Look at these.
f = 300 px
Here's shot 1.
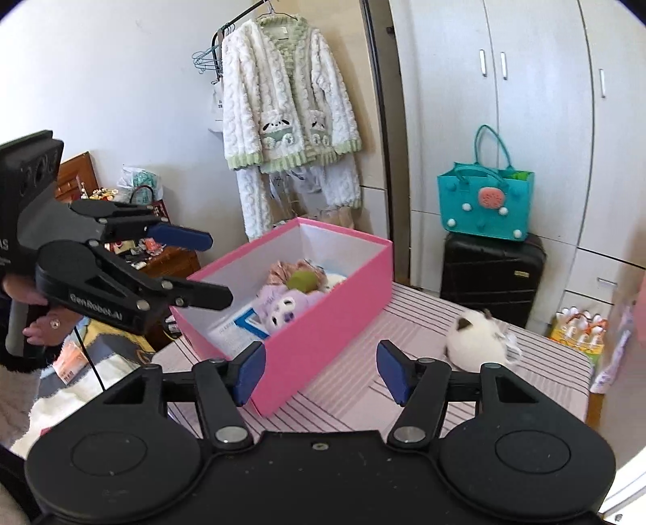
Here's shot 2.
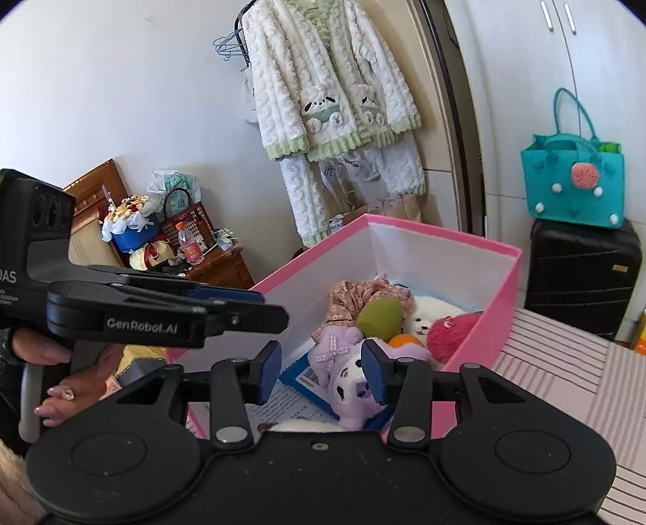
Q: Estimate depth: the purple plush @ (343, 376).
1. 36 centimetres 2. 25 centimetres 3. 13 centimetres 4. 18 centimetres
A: 2.
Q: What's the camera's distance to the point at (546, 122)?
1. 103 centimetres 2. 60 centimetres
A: 2.
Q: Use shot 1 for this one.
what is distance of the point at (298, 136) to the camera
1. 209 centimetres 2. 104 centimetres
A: 2.
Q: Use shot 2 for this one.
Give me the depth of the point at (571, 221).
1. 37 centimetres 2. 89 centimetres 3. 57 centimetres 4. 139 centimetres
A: 3.
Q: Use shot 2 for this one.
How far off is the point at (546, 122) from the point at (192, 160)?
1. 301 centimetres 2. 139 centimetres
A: 2.
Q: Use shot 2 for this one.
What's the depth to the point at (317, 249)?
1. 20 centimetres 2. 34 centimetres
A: 2.
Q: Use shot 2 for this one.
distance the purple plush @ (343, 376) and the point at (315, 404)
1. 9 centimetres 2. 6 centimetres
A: 2.
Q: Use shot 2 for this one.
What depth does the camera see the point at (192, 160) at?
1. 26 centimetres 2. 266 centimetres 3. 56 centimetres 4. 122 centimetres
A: 4.
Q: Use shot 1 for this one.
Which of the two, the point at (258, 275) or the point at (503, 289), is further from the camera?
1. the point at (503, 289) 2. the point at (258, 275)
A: 1.
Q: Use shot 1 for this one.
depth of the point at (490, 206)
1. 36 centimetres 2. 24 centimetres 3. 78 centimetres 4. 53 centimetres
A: 3.
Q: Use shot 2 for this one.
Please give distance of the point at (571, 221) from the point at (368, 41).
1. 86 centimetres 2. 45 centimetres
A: 1.
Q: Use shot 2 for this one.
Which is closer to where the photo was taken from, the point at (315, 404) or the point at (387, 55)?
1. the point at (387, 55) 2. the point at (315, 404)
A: 2.
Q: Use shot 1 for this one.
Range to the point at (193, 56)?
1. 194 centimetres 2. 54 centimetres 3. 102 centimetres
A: 3.
